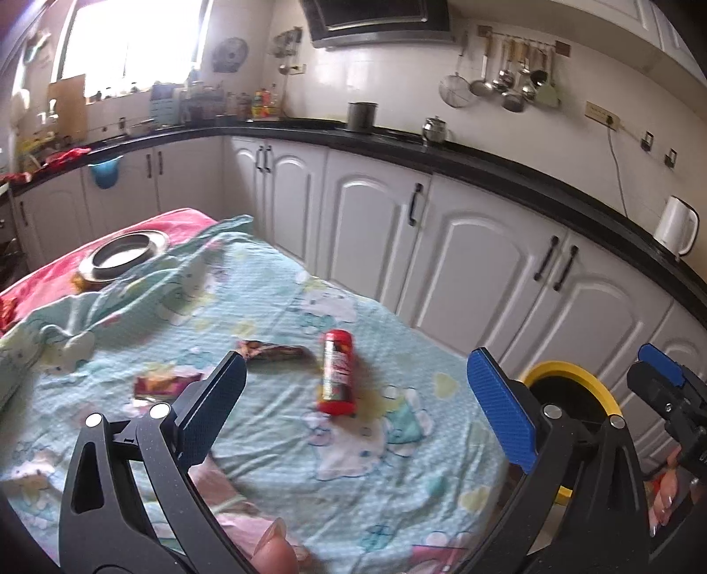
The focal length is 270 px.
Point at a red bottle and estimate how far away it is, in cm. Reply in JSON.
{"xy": [338, 375], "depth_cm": 24.3}
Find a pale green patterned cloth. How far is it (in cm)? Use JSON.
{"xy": [274, 442], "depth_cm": 19.8}
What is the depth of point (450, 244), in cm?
72.6
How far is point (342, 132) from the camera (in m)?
0.914
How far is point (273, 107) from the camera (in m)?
1.497
